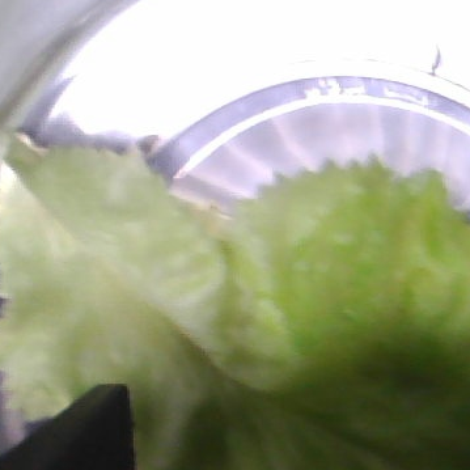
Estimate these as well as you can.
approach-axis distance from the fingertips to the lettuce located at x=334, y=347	0.6 centimeters
